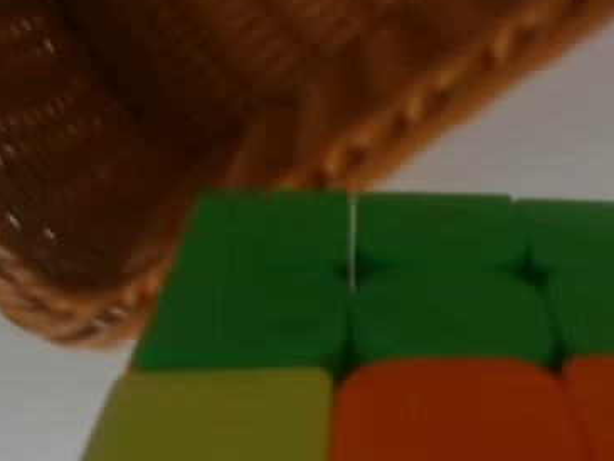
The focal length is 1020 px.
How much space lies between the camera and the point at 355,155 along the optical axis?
8.76 inches

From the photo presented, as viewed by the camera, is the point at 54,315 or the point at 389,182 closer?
the point at 54,315

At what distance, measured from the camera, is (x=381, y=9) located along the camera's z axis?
313 millimetres

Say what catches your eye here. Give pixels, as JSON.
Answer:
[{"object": "cube", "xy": [441, 391]}]

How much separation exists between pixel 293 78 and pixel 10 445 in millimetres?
167

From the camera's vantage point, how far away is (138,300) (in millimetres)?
248

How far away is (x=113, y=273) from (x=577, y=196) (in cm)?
14.7

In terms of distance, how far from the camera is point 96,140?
1.033ft

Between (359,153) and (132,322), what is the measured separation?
0.072m

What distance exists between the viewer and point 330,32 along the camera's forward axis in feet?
1.040

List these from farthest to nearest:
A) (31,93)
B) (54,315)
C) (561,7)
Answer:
(31,93), (54,315), (561,7)

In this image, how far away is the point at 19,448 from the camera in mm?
372

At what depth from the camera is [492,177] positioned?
0.325 meters

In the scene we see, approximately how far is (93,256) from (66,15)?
0.342ft

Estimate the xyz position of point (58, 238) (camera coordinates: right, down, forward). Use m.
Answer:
(-0.064, 0.002, 0.271)

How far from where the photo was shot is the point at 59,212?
0.279m

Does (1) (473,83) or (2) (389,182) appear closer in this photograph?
(1) (473,83)

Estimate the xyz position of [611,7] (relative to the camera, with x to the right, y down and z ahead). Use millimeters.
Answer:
(65, -47, 214)
